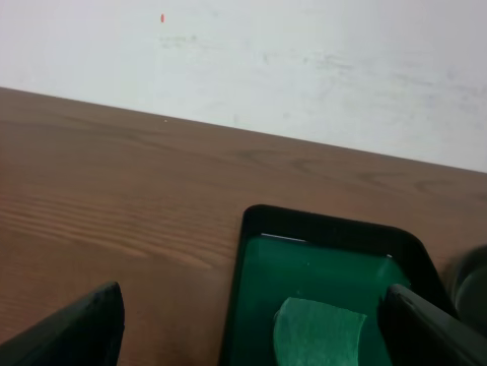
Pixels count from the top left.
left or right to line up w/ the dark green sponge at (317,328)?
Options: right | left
right

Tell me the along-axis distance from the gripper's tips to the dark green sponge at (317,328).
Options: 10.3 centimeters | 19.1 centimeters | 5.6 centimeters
10.3 centimeters

